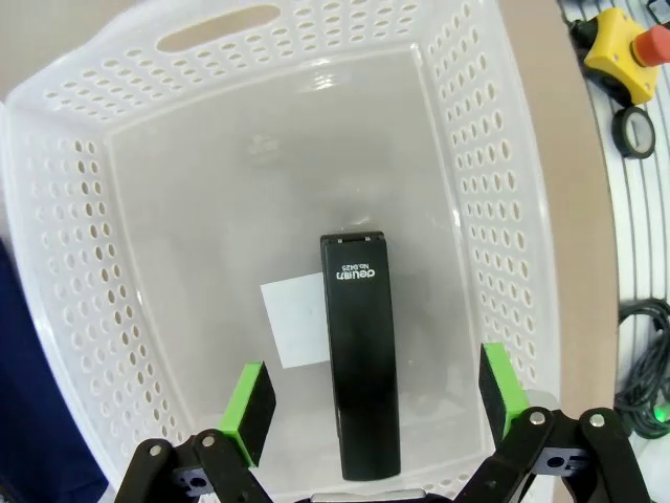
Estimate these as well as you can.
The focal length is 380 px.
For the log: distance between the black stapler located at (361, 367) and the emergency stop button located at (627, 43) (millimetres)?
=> 385mm
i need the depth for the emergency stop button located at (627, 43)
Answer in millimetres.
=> 247mm
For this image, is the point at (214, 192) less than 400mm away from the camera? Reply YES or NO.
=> YES
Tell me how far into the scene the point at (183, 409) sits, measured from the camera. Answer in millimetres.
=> 213mm
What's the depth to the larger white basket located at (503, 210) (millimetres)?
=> 150mm
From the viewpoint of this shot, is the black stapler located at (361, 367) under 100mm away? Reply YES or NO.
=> NO
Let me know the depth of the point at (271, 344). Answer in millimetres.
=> 207mm
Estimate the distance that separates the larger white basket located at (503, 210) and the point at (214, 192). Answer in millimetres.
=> 143mm
